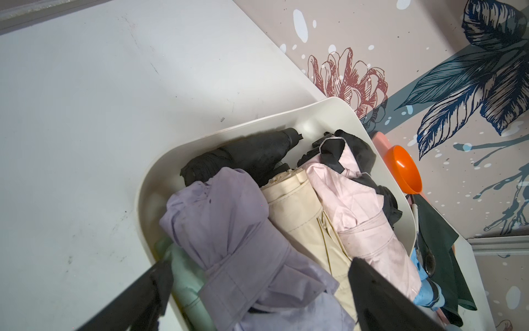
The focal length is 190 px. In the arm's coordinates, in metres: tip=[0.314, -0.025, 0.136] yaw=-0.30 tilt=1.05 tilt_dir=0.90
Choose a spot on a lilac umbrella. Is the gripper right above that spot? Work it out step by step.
Lilac umbrella: at (229, 229)
Spot straight below the gripper: (234, 266)
Error right in the picture ≈ -0.007 m
Error up in the picture ≈ 0.020 m
Picture right, in the arm's axes = (cos(yaw), sin(yaw)) = (cos(-0.30), sin(-0.30)) = (0.955, -0.296)
Picture up, in the arm's axes = (-sin(yaw), cos(yaw)) = (0.296, 0.955)
Move = error right × picture right + error up × picture up = -0.007 × (0.955, -0.296) + 0.020 × (0.296, 0.955) = (-0.001, 0.021) m
Goal = tip + move = (0.314, -0.025) + (-0.001, 0.021) = (0.313, -0.004) m
Distance to move = √((-0.001)² + 0.021²) = 0.021 m
Lined up (within 0.02 m)? 0.021 ≥ 0.02, so no
